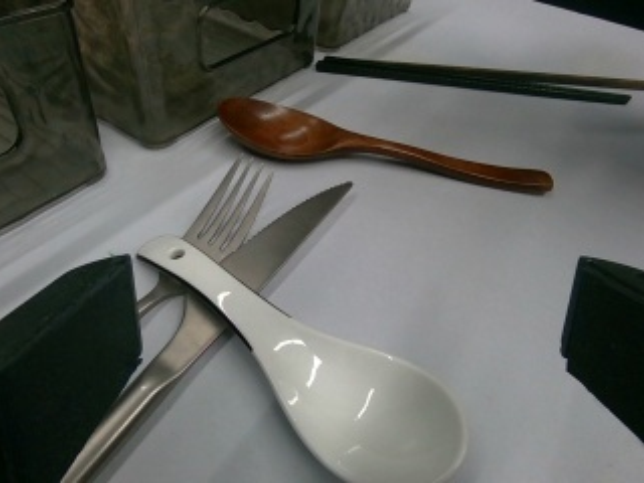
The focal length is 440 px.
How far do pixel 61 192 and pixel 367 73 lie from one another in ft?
0.70

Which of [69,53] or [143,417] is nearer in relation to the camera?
[143,417]

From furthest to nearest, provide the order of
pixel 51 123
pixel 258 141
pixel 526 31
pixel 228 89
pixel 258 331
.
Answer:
pixel 526 31 > pixel 228 89 > pixel 258 141 > pixel 51 123 > pixel 258 331

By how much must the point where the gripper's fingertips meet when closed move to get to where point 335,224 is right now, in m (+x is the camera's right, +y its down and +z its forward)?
(-0.001, -0.015, 0.090)

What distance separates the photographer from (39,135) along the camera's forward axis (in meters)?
0.17

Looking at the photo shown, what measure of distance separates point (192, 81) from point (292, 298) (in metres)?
0.12

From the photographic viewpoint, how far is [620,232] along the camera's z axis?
0.752 ft

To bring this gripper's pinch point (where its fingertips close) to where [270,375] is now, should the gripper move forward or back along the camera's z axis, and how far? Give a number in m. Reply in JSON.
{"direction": "forward", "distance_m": 0.022}

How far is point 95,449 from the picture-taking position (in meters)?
0.12

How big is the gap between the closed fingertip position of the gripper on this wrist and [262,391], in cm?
5.8

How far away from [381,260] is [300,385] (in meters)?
0.07

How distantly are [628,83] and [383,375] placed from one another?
0.36 meters

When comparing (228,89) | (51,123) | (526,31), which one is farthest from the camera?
(526,31)

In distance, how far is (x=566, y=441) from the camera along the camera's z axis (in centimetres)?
14.7

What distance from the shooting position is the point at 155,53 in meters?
0.19

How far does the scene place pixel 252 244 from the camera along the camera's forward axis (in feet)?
0.60

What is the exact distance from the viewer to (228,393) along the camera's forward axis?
142mm

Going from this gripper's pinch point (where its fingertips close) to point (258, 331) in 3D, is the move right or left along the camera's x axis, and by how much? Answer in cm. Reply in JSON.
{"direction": "left", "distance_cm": 2.8}

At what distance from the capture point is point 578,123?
30.4cm

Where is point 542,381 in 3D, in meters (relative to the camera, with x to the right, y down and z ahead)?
(0.081, 0.052, 0.162)

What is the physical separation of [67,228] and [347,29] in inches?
9.74

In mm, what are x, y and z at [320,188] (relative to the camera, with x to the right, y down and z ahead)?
(-1, -27, 220)

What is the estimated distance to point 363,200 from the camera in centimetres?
21.8

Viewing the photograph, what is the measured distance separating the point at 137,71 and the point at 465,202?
0.560 feet

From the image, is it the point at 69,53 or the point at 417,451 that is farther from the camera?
the point at 69,53

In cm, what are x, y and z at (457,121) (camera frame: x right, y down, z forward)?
(8.8, -7.7, 28.4)

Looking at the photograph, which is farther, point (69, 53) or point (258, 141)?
point (258, 141)
